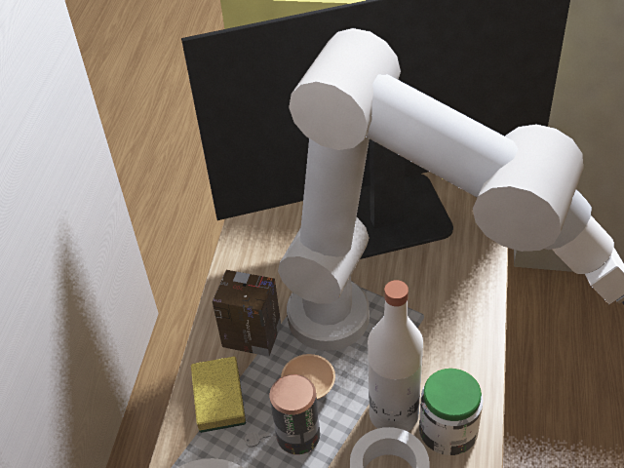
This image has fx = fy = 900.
**Question:** What's the depth of the bottle at (395, 364) in this frame, in m? Answer in JSON.
**Answer:** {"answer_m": 1.22}

**Question:** Can you tell me which is farther away, the spot at pixel (616, 258) or the monitor at (436, 58)? Answer in JSON.
**Answer:** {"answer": "monitor at (436, 58)"}

**Question:** depth from camera for the sponge at (217, 394)
Give it in m. Answer in JSON.
**Answer:** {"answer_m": 1.39}

